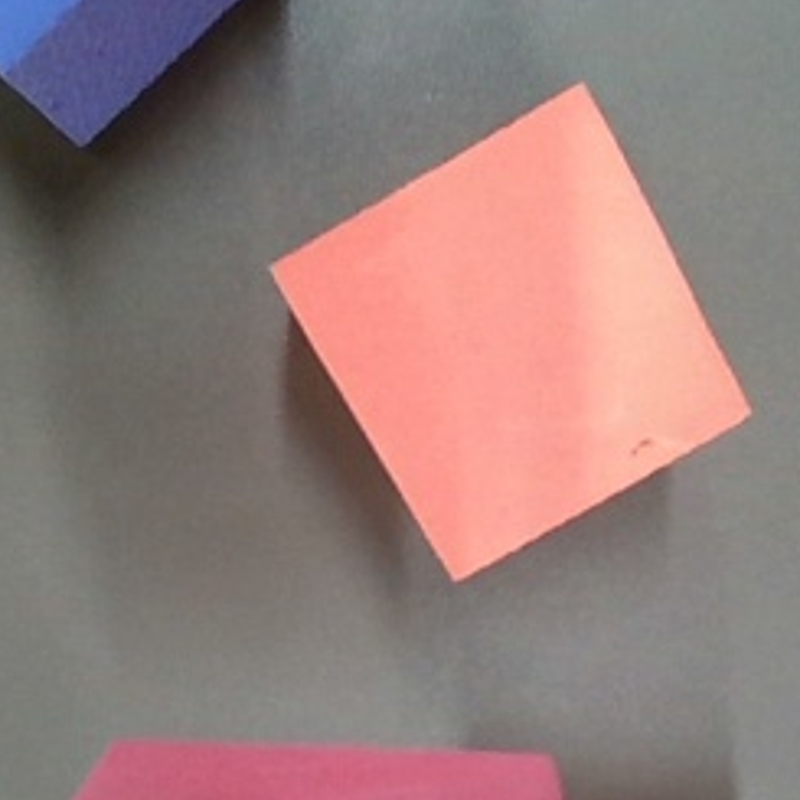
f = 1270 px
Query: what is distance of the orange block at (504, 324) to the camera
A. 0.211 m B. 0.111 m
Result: A. 0.211 m
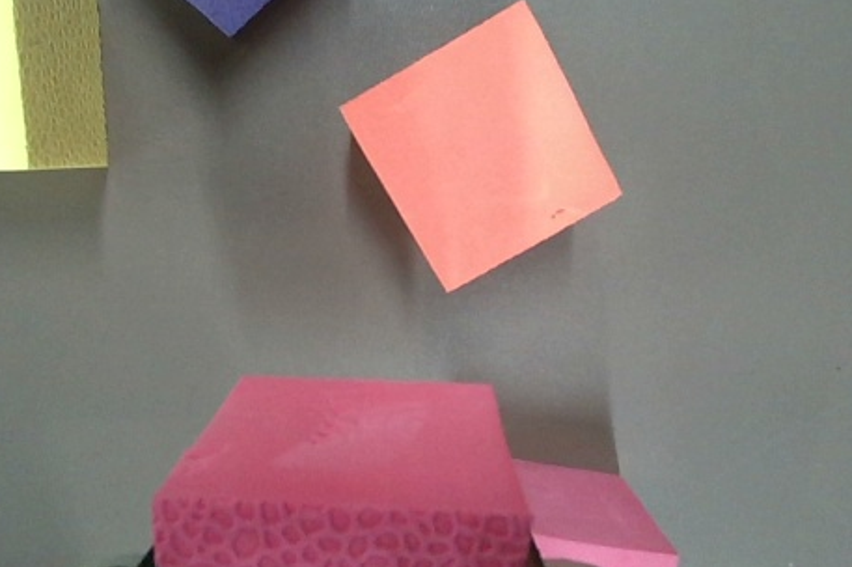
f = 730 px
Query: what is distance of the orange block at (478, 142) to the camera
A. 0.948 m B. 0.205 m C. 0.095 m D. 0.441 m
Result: B. 0.205 m
